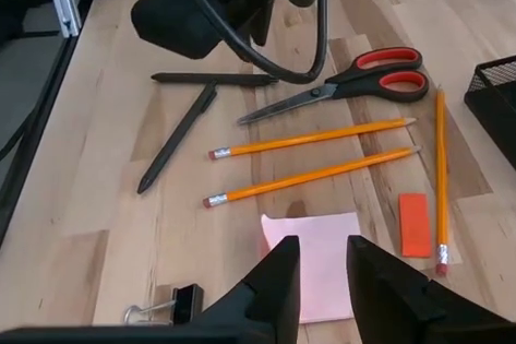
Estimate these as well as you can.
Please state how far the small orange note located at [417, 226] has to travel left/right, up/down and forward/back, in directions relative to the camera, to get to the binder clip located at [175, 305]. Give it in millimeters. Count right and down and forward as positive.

-171, 52, -18

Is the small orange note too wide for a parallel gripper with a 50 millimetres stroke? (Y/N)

N

